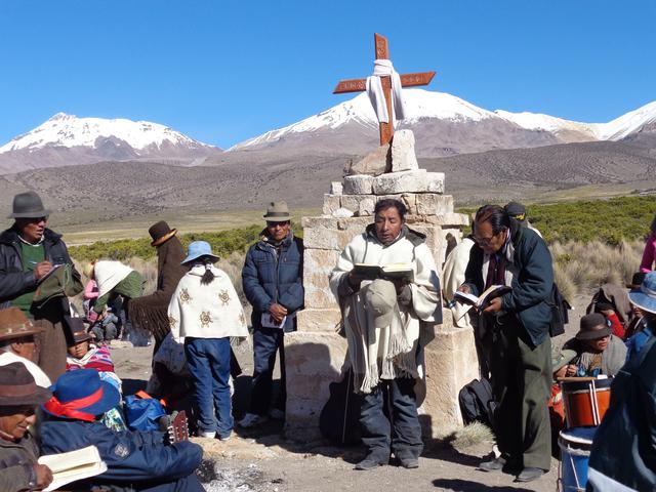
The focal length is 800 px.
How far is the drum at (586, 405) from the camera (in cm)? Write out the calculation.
Endpoints: (562, 399), (610, 399)
Actual size ~ 26.8 cm
Apparent size = 610 - 562 = 48 px
Distance from the camera = focal length * actual size / apparent size = 800 * 26.8 / 48 = 446.7 cm
